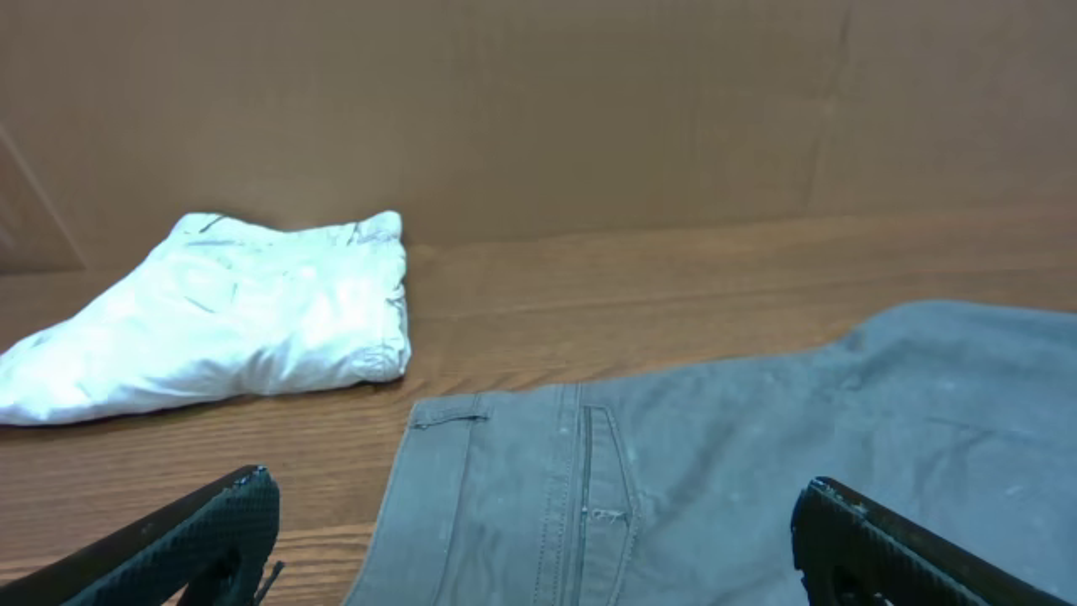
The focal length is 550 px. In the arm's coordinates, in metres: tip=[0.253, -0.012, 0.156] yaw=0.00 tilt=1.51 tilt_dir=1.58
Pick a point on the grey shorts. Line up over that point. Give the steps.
Grey shorts: at (593, 494)
Spot straight below the gripper: below the picture
Gap right in the picture ≈ 0.025 m
Gap up in the picture ≈ 0.148 m
Picture right, in the arm's axes = (cos(yaw), sin(yaw)) = (cos(0.00), sin(0.00)) = (1.000, 0.000)
Picture up, in the arm's axes = (-sin(yaw), cos(yaw)) = (0.000, 1.000)
Move = gap right · picture right + gap up · picture up = 0.025 · (1.000, 0.000) + 0.148 · (0.000, 1.000) = (0.025, 0.148) m
Target = tip + move = (0.253, -0.012) + (0.025, 0.148) = (0.278, 0.136) m
Length of the move = √(0.025² + 0.148²) = 0.150 m
Lined up already (within 0.02 m)? 0.150 ≥ 0.02, so no
